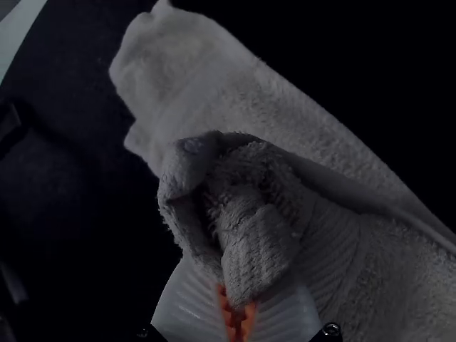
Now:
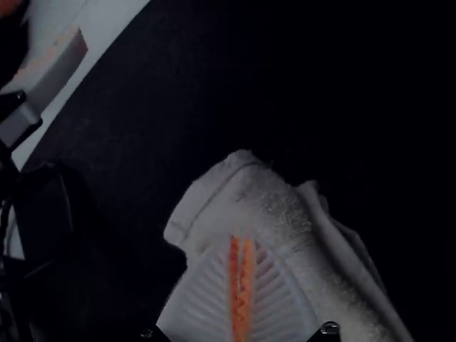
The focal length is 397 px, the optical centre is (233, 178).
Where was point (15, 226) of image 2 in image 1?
out of view
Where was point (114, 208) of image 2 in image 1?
[53, 105]
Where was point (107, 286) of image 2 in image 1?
[50, 171]
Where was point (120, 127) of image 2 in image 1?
[55, 47]
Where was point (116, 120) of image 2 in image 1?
[53, 44]
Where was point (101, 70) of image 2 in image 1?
[41, 18]
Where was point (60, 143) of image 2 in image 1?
[11, 85]
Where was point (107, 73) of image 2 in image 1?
[45, 18]
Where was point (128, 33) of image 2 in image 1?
out of view
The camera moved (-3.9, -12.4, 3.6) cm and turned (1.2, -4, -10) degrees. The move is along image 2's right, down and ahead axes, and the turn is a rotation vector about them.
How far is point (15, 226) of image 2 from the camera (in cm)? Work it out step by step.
In image 1: out of view, so can't triangulate
Depth by eye ≈ 44.3 cm
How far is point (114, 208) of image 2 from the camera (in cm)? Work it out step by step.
In image 1: (53, 105)
Lens distortion: too large to triangulate
Depth by eye ≈ 34.2 cm
